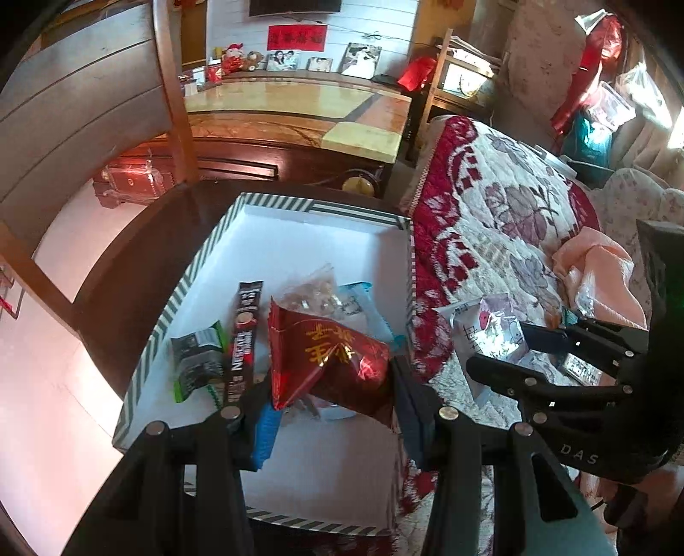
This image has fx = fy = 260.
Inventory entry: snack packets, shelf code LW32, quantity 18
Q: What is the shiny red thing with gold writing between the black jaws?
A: It is a red foil packet with gold characters printed on it.
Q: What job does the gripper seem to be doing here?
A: Sorting or moving small packets
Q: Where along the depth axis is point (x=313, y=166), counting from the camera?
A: 58.0 cm
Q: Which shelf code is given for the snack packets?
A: LW32
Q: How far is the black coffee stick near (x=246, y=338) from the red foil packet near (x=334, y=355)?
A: 13.1 cm
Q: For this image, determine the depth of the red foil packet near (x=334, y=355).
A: 10.3 cm
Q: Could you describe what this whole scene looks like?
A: A white box with a striped rim sits on a dark wooden chair and holds several small packets, with black gripper parts reaching in from the front. A red and cream floral cover lies to the right, and behind it all is a polished wooden piece of furniture with photos and red decorations near a white wall.
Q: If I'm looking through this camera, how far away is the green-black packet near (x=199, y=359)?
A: 18.6 cm
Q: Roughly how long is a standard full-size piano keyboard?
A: A standard 88-key piano keyboard is about 1.2 metres long.
